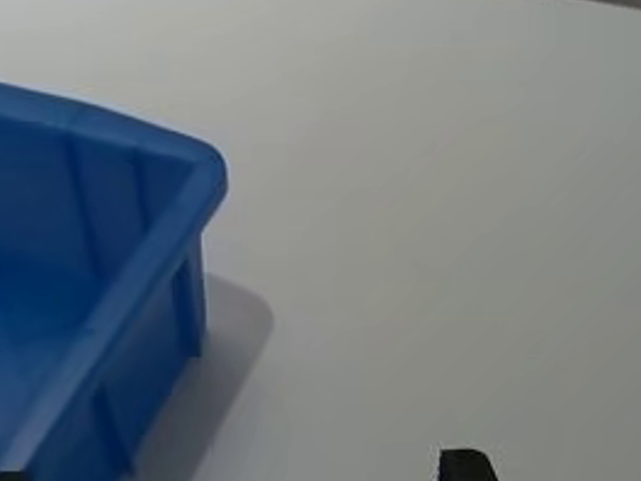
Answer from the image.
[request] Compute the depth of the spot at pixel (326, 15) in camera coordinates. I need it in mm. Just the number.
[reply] 444
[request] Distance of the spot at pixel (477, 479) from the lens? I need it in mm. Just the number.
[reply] 161
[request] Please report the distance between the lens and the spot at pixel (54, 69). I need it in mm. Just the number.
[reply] 418
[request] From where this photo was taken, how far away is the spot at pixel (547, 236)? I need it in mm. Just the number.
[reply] 352
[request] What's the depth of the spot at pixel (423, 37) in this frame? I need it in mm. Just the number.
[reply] 433
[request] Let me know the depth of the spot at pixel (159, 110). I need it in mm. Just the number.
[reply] 400
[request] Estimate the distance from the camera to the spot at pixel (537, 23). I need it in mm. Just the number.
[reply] 439
